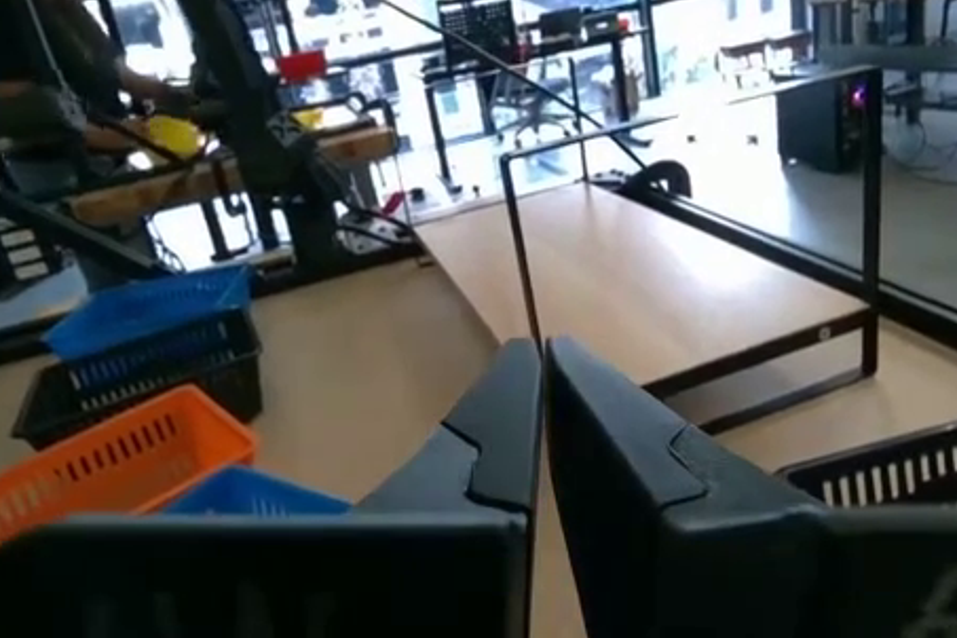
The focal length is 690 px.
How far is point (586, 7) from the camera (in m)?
3.412
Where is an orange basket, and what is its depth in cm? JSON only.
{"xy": [123, 465], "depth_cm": 39.3}
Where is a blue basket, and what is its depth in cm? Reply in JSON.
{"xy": [241, 493], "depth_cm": 30.7}
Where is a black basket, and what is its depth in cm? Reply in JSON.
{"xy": [142, 379], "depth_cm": 53.2}
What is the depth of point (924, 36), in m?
3.049
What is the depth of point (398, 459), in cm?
40.4
